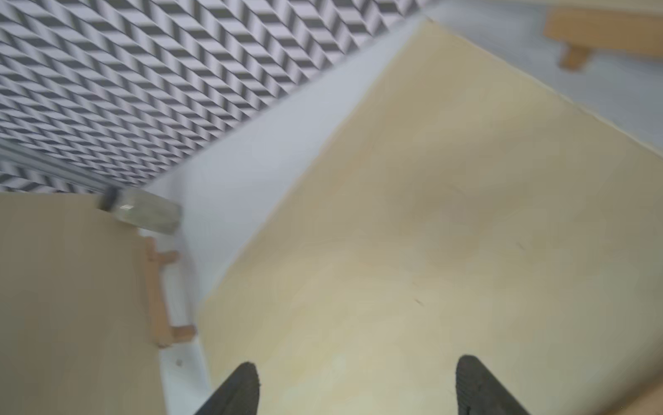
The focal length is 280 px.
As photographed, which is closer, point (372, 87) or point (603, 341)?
point (603, 341)

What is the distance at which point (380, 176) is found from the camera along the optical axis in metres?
0.305

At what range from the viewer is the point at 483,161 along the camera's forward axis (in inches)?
10.01

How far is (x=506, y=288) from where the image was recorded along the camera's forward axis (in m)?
0.217

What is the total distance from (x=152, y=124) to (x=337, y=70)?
0.394 meters

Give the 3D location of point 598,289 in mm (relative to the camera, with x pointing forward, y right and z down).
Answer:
(190, 182, 52)

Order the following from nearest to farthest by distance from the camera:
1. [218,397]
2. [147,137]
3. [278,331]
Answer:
1. [218,397]
2. [278,331]
3. [147,137]

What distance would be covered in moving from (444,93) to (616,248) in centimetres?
18.9

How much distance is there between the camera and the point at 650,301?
0.577ft

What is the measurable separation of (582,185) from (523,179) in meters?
0.038

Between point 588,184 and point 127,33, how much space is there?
1.916 feet

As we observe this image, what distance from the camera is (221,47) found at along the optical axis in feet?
1.472

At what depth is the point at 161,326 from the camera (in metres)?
0.373

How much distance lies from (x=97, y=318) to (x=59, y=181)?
52.1 cm

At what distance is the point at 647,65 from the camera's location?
0.713ft

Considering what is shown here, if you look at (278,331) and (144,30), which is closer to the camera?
(278,331)

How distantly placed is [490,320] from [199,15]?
50.0cm

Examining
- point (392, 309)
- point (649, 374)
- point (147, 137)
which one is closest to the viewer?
point (649, 374)

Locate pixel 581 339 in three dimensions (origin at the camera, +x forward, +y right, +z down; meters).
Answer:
(0.187, 0.168, 0.083)

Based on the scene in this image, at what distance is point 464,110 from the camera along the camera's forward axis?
0.277 metres

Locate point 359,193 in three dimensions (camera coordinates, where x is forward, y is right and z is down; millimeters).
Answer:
(313, 32, -14)

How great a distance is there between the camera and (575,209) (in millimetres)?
210

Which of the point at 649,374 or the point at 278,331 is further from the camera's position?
the point at 278,331
